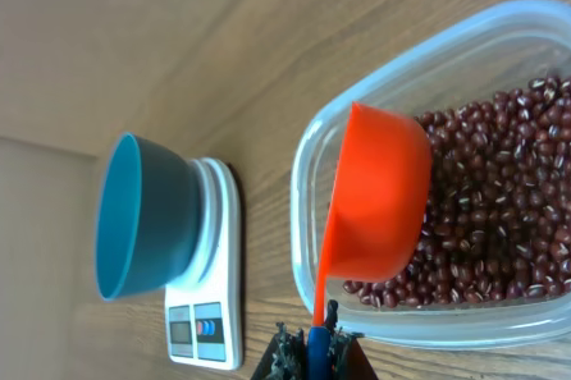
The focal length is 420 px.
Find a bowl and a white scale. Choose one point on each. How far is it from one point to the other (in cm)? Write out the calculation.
Bowl: at (529, 39), depth ~ 15.0 cm
White scale: at (201, 301), depth ~ 42.3 cm
Difference across the image ~ 25.7 cm
Depth difference = 42.3 - 15.0 = 27.3 cm
Distance = sqrt(difference across the image**2 + depth difference**2) = sqrt(25.7**2 + 27.3**2) = 37.5 cm
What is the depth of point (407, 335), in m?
0.164
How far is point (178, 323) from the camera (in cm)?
46.7
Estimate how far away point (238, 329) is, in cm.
38.7
